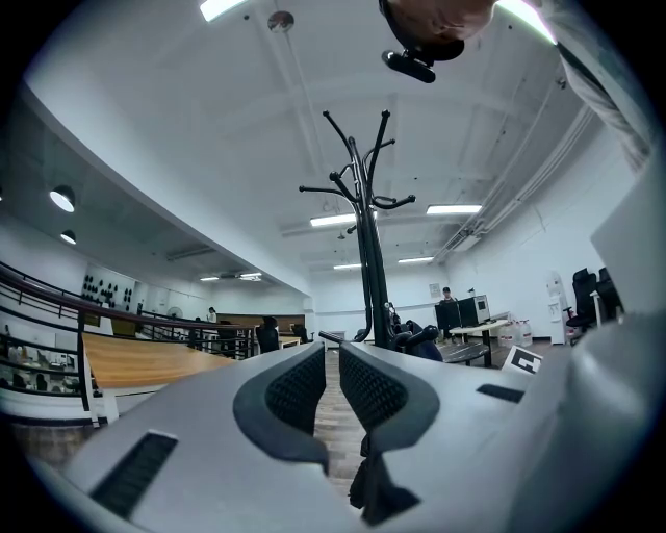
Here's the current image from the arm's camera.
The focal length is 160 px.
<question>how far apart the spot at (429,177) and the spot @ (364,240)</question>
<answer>approximately 3.65 meters</answer>
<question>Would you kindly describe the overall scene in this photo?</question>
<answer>This is a wide, fisheye view of a bright indoor workspace with white walls and a white ceiling. A black coat stand rises in the middle beyond the gripper, with a dark railing and a wooden surface on the left and desks and chairs on the right. Part of a person wearing something black on their head is visible at the top, and another person can be seen in the background.</answer>
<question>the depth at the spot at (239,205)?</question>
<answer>approximately 2.76 meters</answer>
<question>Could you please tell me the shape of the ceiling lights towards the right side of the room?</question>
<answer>Long and rectangular.</answer>
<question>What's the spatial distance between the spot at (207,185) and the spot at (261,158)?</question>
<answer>approximately 1.05 meters</answer>
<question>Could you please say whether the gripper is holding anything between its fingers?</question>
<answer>The gripper does not appear to be holding anything, as there is an open gap between its fingers.</answer>
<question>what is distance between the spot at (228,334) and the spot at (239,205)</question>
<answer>approximately 2.96 meters</answer>
